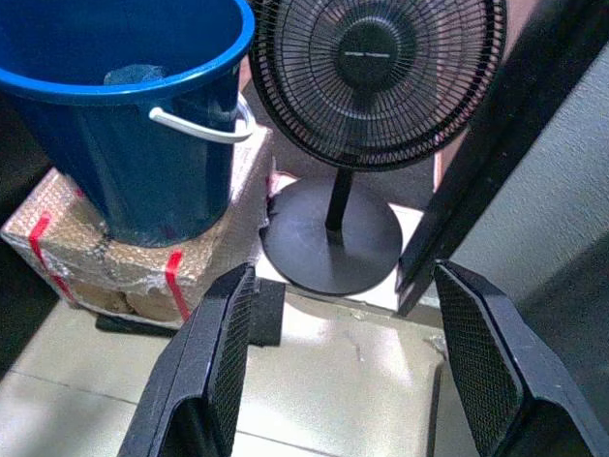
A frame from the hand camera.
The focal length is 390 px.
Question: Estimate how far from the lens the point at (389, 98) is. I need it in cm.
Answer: Close to 53.8cm.

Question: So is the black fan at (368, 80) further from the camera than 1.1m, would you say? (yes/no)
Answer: no

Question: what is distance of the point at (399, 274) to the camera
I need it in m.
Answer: I'd estimate 0.852m.

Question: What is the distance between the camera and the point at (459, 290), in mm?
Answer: I'd say 95mm.

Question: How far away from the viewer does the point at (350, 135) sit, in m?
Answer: Roughly 0.584m.

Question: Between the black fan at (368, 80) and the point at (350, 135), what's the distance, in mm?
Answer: roughly 85mm

